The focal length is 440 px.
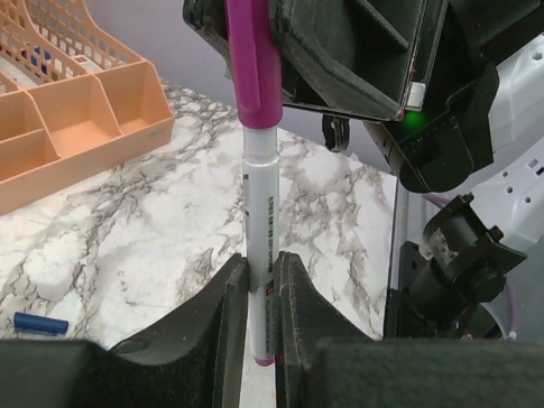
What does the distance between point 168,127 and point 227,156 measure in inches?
3.48

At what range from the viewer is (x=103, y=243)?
1.471 feet

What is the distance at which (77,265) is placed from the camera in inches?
16.58

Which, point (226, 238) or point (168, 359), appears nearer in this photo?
point (168, 359)

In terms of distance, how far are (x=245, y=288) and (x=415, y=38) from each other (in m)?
0.101

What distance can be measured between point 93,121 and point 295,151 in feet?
0.946

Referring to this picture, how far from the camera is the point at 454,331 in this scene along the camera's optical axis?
1.601 feet

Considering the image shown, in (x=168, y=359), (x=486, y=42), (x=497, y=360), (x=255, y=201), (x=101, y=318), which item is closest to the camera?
(x=497, y=360)

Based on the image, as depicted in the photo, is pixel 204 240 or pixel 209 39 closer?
pixel 209 39

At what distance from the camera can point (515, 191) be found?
1.259 feet

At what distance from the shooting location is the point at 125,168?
1.759 feet

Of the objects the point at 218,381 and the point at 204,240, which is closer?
the point at 218,381

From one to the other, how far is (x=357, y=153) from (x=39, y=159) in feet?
1.581

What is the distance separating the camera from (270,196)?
127 mm

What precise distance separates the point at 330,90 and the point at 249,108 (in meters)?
0.035

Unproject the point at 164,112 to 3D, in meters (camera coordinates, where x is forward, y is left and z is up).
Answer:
(0.582, 0.141, 0.120)

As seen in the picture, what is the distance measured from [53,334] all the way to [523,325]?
0.525 m

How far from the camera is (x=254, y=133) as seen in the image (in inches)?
4.47

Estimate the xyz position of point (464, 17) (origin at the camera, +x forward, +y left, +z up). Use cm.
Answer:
(22.5, -10.0, 9.7)

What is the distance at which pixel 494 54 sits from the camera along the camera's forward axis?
25.1 centimetres

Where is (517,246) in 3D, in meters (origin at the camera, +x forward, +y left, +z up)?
(0.394, -0.225, -0.038)

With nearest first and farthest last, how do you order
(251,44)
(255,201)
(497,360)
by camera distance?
1. (497,360)
2. (251,44)
3. (255,201)

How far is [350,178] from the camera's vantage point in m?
0.666
